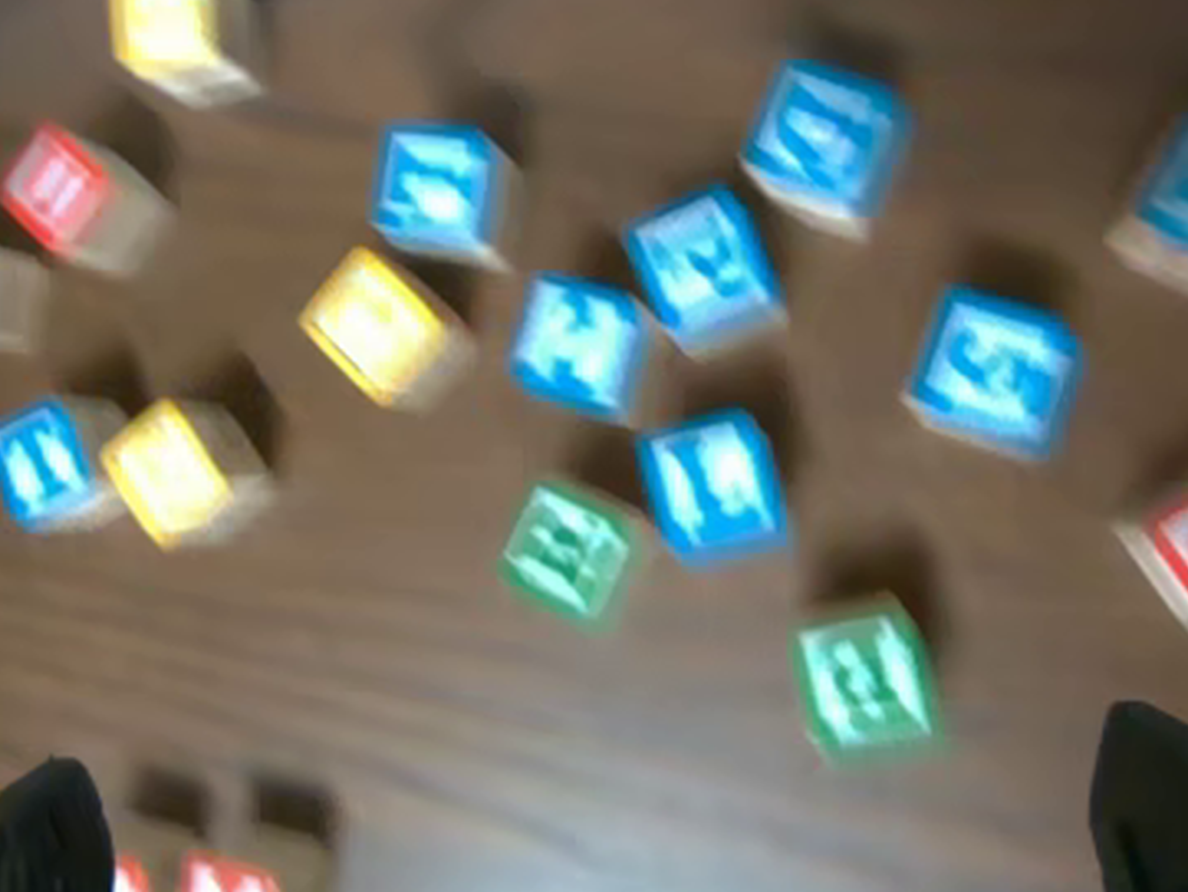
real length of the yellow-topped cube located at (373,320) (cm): 5
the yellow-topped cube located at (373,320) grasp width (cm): 3
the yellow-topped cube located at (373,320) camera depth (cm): 30
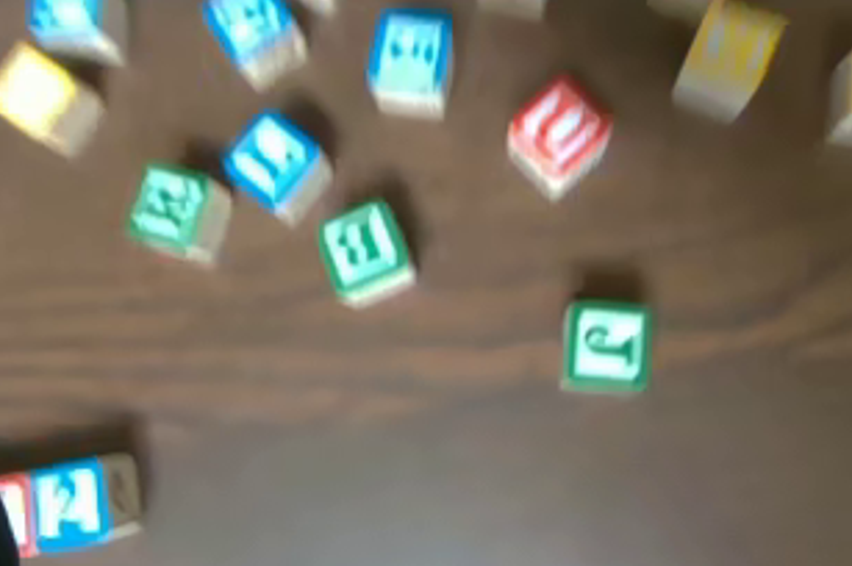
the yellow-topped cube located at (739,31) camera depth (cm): 36
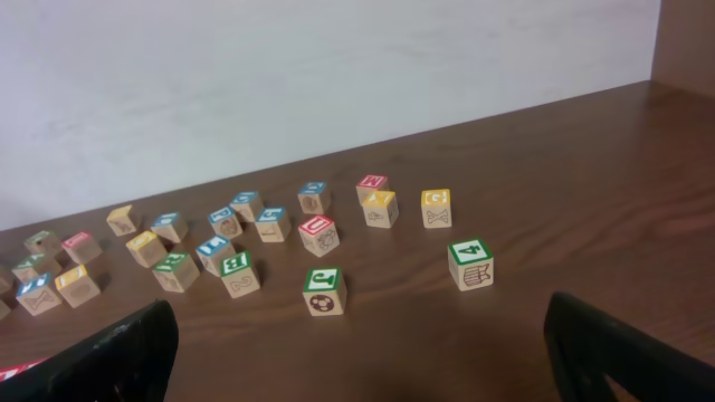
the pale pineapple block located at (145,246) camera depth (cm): 43
